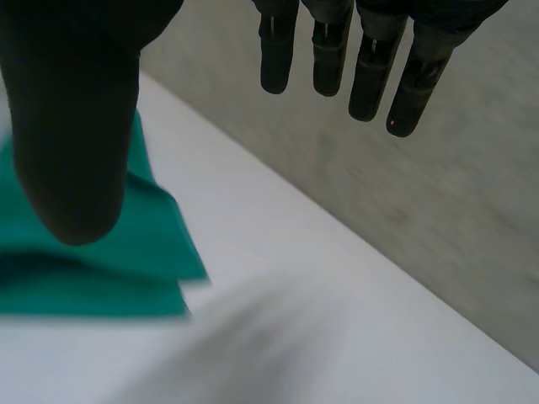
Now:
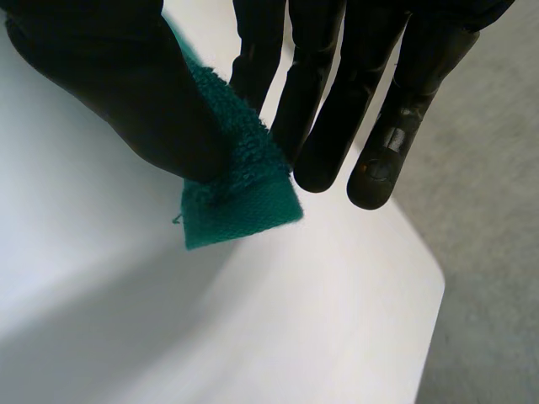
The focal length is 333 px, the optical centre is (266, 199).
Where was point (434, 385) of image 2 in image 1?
out of view
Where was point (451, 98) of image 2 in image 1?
[520, 190]
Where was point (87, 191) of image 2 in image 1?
out of view
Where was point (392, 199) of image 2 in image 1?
[489, 339]
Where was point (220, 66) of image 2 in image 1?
[214, 227]
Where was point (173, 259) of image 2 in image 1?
out of view
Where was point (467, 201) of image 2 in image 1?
out of view
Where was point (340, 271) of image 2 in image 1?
out of view
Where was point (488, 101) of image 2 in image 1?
out of view
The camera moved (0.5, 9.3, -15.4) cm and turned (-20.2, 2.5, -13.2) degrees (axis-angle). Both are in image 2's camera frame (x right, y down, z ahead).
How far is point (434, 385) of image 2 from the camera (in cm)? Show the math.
Same point in image 1: out of view, so can't triangulate
Depth ≈ 81.5 cm
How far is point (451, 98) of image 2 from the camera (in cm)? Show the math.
Same point in image 1: (520, 190)
Lens distortion: small
With the camera's turn undone = (520, 190) rotated by (20.2, -2.5, 13.2) degrees = (517, 129)
Parallax in x = 517 - 451 = 66 px
Pixels from centre = 517 - 266 = 251 px
Depth = (focal length * move right - pixels from centre * move ahead) / parallax = (333 * 0.5 - 251 * (-15.4)) / 66 = (166.5 - (-3865.4)) / 66 = 4031.9 / 66 = 61.1 cm
